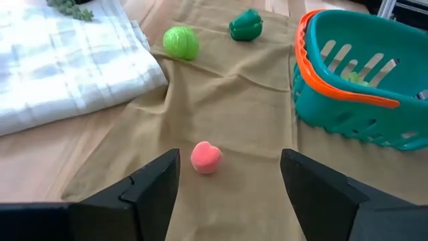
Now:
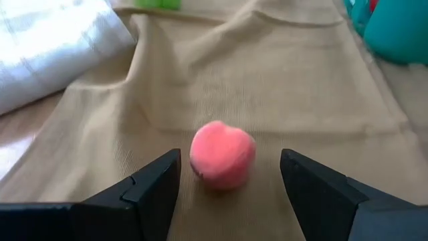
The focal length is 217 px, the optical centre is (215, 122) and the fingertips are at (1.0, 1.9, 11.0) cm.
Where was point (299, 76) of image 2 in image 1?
[255, 121]
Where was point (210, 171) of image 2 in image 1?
[200, 164]
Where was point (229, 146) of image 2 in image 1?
[209, 154]
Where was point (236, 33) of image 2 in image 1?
[225, 87]
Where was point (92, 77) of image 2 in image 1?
[142, 101]
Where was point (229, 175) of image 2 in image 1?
[208, 167]
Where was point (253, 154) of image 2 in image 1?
[220, 159]
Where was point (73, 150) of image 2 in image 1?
[128, 141]
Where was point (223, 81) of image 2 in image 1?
[213, 116]
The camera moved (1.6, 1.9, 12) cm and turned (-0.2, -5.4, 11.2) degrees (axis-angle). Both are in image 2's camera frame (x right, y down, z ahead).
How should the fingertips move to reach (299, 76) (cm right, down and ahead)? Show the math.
In image 1: (255, 121)
Lens distortion: small
With the camera's turn undone = (255, 121) rotated by (0.2, 5.4, -11.2) degrees = (275, 110)
Shift in y = 110 - 76 = 34 px
Pixels from centre = 110 - 122 = -12 px
Depth = (focal length * move down - pixels from centre * move ahead) / shift = (217 * 1.9 - (-12) * 12) / 34 = (412.3 - (-144)) / 34 = 556.3 / 34 = 16.4 cm
Right of the camera = (x - centre x) * depth / focal length = (299 - 215) * 16.4 / 217 = 6.3 cm
Down from the camera = (y - centre y) * depth / focal length = (76 - 122) * 16.4 / 217 = -3.5 cm
Offset = (right, down, depth) - fingertips = (6.3, -3.5, 16.4) - (1.0, 1.9, 11.0) = (5.3, -5.4, 5.4) cm
Between the fingers? no
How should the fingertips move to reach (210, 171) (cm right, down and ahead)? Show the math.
In image 1: (200, 164)
Lens distortion: small
With the camera's turn undone = (200, 164) rotated by (0.2, 5.4, -11.2) degrees = (229, 163)
Shift in x = 229 - 210 = 19 px
Pixels from centre = 229 - 215 = 14 px
Depth = (focal length * move right - pixels from centre * move ahead) / shift = (217 * 1.6 - 14 * 12) / 19 = (347.2 - 168) / 19 = 179.2 / 19 = 9.4 cm
Right of the camera = (x - centre x) * depth / focal length = (210 - 215) * 9.4 / 217 = -0.2 cm
Down from the camera = (y - centre y) * depth / focal length = (171 - 122) * 9.4 / 217 = 2.1 cm
Offset = (right, down, depth) - fingertips = (-0.2, 2.1, 9.4) - (1.0, 1.9, 11.0) = (-1.2, 0.2, -1.6) cm
Between the fingers? yes
